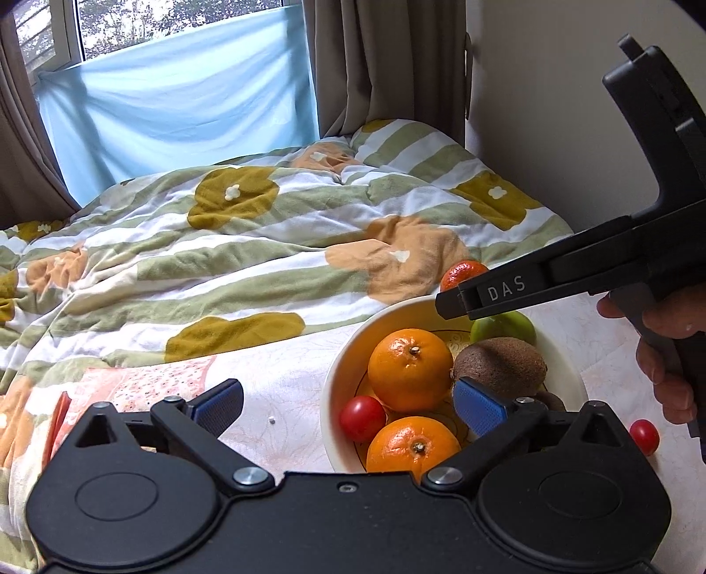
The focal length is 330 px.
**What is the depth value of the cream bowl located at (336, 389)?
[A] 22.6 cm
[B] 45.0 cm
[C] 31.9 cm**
A

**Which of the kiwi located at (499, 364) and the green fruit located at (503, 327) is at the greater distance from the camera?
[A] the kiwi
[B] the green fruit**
B

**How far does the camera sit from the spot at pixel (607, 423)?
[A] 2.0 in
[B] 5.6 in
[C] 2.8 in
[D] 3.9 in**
C

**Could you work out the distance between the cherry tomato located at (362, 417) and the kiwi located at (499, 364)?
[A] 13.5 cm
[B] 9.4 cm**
B

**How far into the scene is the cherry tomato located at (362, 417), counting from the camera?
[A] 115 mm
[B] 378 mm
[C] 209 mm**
C

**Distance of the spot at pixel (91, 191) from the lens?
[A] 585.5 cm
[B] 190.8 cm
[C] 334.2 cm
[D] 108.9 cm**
D

